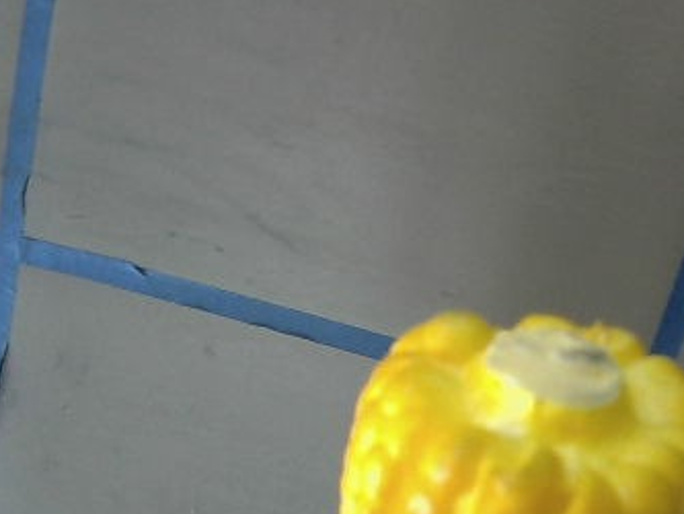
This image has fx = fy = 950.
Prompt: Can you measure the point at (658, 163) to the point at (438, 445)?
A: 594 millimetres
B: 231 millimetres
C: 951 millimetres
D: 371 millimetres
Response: B: 231 millimetres

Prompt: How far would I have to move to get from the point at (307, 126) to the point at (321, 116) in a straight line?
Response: 6 millimetres

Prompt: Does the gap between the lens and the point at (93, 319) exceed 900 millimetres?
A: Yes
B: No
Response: B: No

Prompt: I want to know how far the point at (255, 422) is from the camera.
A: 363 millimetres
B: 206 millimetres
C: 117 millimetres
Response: A: 363 millimetres

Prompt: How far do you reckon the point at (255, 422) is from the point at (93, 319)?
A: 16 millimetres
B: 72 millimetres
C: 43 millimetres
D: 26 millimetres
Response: B: 72 millimetres

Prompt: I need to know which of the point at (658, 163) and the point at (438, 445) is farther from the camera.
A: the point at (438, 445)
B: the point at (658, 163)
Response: B: the point at (658, 163)

